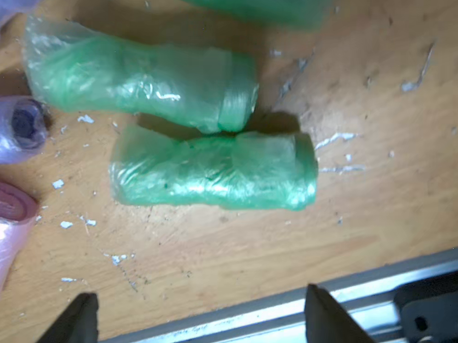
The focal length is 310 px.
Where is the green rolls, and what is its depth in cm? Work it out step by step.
Location: (138, 83)
Endpoints: (23, 59), (257, 96)
Apparent span = sqrt((257 - 23)^2 + (96 - 59)^2) = 237 px
Physical span ≈ 10.9 cm
Distance = focal length * physical span / apparent span = 310 * 10.9 / 237 = 14.3 cm
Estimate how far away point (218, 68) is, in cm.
13.9
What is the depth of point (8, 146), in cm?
16.4
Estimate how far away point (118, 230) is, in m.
0.211
